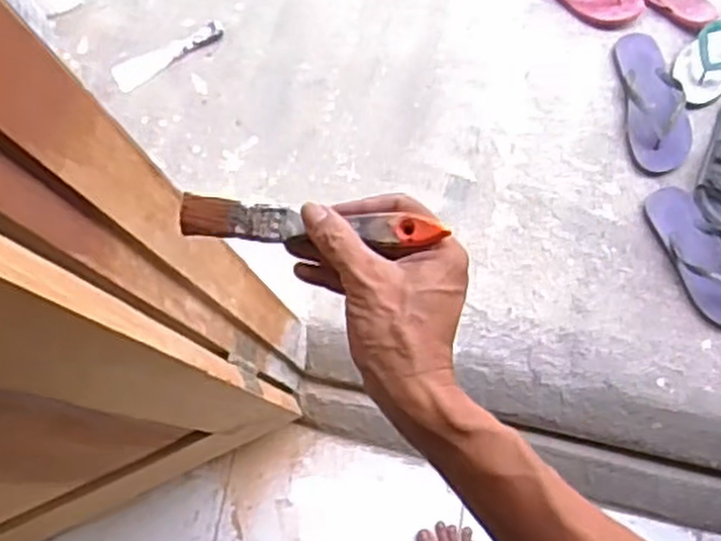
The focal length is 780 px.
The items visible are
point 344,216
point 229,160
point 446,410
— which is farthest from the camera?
point 229,160

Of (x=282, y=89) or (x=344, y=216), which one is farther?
(x=282, y=89)

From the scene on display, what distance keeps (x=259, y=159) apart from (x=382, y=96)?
0.772 ft

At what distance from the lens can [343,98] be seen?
1366 millimetres

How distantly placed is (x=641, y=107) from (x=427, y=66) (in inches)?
14.47

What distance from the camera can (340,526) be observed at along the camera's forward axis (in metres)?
1.276

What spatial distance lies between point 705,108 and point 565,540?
109.3cm

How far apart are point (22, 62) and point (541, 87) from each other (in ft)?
3.334

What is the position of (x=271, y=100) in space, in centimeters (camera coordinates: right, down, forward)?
(-14.7, -28.9, 137.5)

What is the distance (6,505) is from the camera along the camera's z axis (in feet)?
3.298

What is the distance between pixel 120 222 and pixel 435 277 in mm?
278

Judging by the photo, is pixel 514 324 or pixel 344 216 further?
pixel 514 324

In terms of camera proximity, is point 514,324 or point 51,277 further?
point 514,324

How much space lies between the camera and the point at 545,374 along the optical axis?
3.879 feet

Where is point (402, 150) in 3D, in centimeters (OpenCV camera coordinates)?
(7.5, -20.1, 132.1)

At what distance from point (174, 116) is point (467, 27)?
1.716 ft

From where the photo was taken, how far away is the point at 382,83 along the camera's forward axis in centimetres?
136.5

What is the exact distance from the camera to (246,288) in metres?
0.908

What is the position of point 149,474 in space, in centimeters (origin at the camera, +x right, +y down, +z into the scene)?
(-35.0, 34.4, 133.7)

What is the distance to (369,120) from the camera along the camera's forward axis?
1345mm

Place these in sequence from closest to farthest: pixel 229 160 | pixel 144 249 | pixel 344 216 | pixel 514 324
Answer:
pixel 344 216, pixel 144 249, pixel 514 324, pixel 229 160

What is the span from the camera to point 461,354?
1.222 meters

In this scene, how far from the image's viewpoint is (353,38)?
1.397 metres
